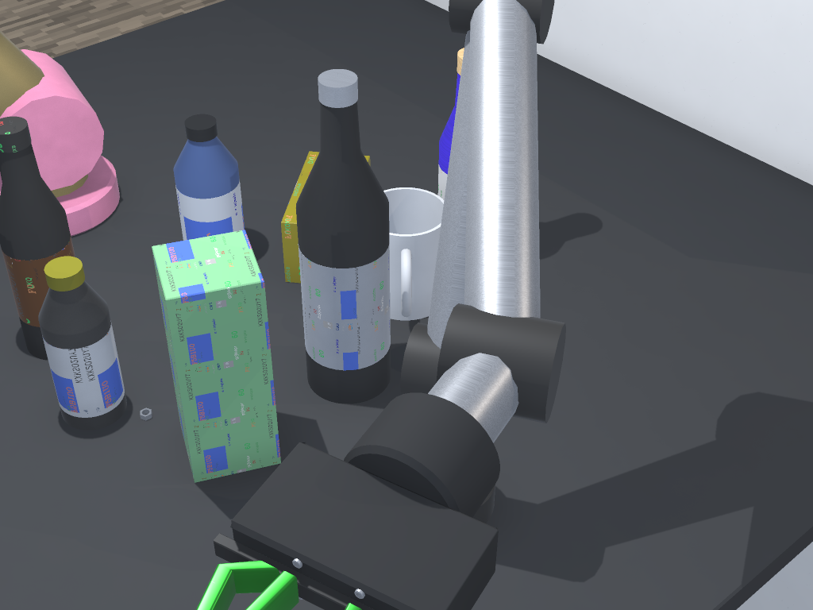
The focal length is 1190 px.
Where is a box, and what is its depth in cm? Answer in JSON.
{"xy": [219, 353], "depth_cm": 91.1}
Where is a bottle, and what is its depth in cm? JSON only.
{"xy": [207, 183], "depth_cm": 113.1}
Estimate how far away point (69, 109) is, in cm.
118.8
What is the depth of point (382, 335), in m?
1.03
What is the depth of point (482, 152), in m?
0.73
